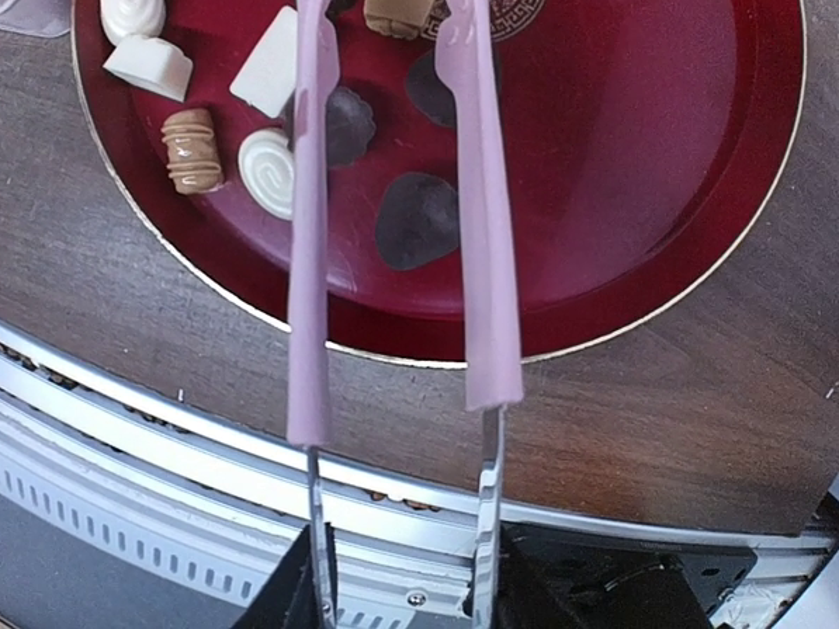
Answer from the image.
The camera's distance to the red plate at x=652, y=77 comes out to 163 mm.
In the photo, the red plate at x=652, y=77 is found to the right of the gripper.
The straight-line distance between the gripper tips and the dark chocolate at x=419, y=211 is 103 mm.
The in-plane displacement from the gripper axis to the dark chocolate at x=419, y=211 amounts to 6 mm to the right and 47 mm up.
